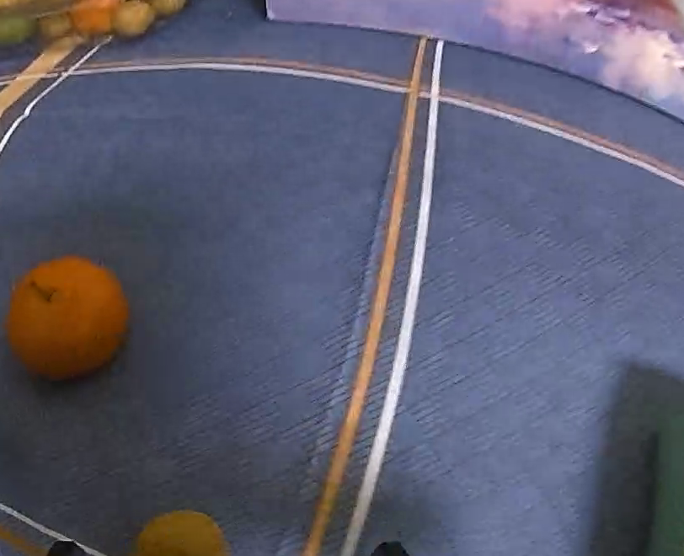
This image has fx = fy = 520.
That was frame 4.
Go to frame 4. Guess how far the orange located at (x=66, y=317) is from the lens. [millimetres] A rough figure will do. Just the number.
134

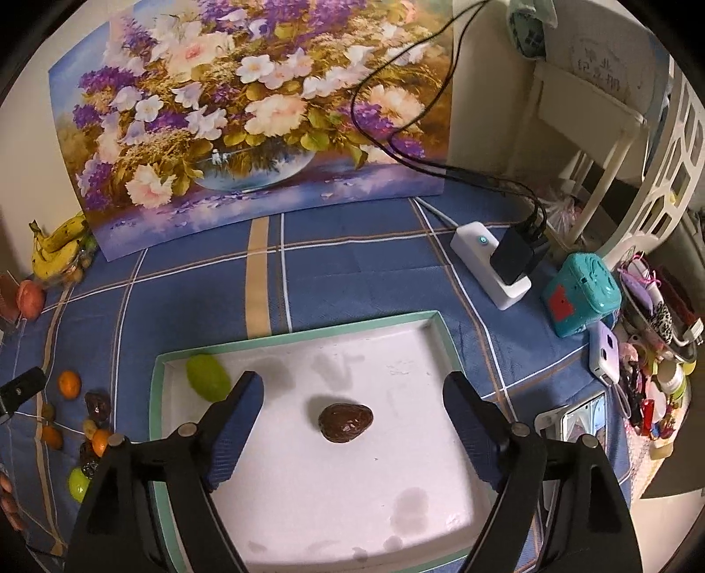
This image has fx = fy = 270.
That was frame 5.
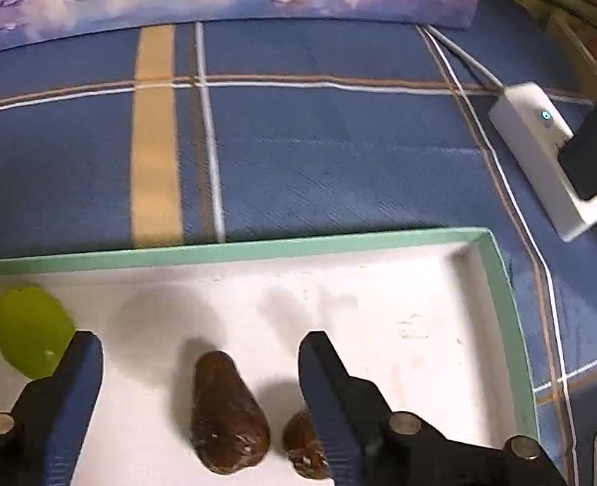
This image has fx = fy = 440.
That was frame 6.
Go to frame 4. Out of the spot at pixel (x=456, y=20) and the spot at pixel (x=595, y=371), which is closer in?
spot at pixel (x=595, y=371)

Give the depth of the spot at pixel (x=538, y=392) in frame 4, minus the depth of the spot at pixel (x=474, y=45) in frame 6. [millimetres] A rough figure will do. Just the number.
-197

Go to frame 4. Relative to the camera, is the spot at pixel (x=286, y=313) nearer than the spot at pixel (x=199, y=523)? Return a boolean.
False

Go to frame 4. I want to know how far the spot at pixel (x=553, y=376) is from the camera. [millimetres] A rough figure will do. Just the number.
156

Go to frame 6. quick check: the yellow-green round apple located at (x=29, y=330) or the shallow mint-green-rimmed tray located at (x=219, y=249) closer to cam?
yellow-green round apple

